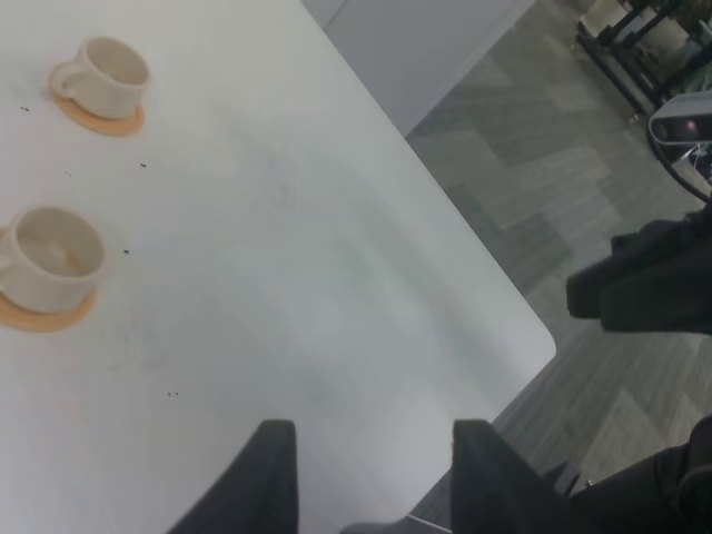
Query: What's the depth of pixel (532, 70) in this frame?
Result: 11.3ft
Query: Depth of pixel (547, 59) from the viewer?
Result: 12.1ft
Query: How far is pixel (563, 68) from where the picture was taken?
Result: 12.3ft
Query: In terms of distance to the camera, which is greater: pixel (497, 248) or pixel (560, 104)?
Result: Pixel (560, 104)
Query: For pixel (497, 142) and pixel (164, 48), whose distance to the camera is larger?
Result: Pixel (497, 142)
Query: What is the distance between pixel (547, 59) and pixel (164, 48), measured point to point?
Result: 11.2ft
